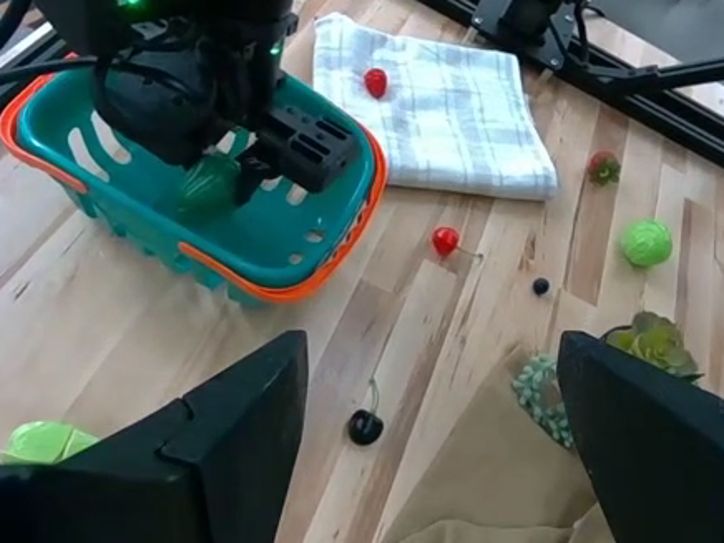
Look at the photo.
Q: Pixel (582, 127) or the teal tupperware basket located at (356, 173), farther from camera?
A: That would be pixel (582, 127).
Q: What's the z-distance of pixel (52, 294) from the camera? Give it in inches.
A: Its depth is about 15.7 inches.
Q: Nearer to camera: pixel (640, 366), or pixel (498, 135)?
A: Going with pixel (640, 366).
